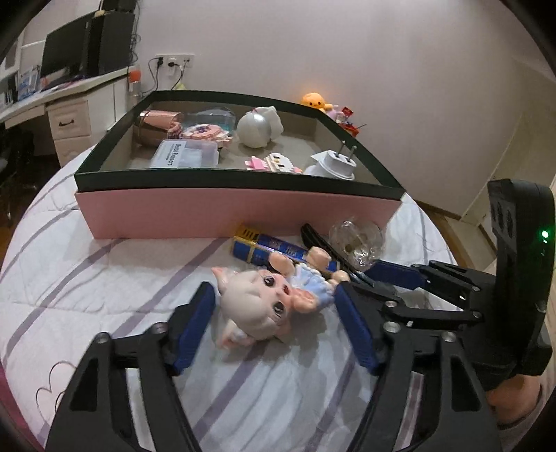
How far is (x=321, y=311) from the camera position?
0.14m

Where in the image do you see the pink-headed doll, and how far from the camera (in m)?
(263, 307), 0.098 m

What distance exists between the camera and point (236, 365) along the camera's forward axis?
10.0 centimetres

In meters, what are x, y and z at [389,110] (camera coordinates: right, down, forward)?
(0.849, -0.869, 1.223)

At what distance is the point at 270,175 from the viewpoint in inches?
5.20

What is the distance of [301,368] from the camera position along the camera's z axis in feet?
0.35

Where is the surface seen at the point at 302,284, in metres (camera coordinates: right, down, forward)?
(0.017, 0.031, 0.118)

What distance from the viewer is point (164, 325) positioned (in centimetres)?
7.5

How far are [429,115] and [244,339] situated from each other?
1.99 m

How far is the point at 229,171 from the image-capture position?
0.405 ft

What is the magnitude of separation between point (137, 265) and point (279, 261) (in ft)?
0.32

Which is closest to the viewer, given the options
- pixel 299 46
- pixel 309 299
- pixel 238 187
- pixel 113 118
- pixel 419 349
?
pixel 419 349

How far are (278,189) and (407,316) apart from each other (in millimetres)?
110

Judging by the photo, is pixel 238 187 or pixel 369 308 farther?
pixel 238 187

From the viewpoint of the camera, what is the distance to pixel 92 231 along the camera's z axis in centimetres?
12.1

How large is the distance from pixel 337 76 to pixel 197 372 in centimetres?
148.8

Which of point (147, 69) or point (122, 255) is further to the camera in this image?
point (147, 69)

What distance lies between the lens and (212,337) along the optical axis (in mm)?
108
